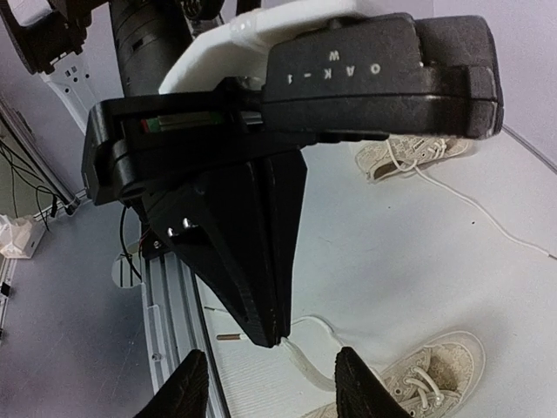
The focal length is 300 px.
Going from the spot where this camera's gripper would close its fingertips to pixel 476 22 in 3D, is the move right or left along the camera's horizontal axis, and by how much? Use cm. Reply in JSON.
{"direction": "right", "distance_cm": 3.5}

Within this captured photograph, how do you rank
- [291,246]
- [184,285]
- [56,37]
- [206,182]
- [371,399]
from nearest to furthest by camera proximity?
[371,399] → [206,182] → [291,246] → [56,37] → [184,285]

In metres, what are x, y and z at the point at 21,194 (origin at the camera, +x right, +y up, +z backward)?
(-0.657, 0.039, -0.597)

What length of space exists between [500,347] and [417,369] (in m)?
0.144

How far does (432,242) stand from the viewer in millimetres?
402

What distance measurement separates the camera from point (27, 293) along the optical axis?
499 millimetres

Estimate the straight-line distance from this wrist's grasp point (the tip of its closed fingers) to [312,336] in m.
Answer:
0.291

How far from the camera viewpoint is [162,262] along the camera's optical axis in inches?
18.94

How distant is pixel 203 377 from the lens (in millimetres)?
87

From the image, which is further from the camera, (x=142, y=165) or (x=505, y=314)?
(x=505, y=314)

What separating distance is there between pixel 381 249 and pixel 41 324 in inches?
25.13

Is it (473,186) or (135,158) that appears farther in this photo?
(473,186)

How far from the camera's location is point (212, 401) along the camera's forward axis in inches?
12.44

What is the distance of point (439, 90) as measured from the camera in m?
0.040

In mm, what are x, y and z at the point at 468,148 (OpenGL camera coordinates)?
(363, 113, -465)

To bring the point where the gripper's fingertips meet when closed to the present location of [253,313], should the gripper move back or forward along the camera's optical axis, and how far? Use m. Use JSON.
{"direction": "forward", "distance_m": 0.020}

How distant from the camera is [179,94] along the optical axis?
8.8 centimetres

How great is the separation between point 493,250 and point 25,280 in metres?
0.933

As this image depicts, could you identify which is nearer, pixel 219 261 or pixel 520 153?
pixel 219 261

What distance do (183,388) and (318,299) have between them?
34.3cm

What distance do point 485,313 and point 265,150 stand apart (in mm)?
383

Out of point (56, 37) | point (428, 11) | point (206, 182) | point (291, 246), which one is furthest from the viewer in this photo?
point (428, 11)

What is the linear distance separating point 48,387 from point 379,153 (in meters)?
0.694

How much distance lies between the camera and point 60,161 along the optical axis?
594 millimetres

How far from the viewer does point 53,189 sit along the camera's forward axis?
1.977ft

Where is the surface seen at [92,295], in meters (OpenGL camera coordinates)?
(-0.325, -0.156, -0.463)

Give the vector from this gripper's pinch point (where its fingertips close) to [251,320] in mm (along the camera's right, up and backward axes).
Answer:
(-11, 5, -24)
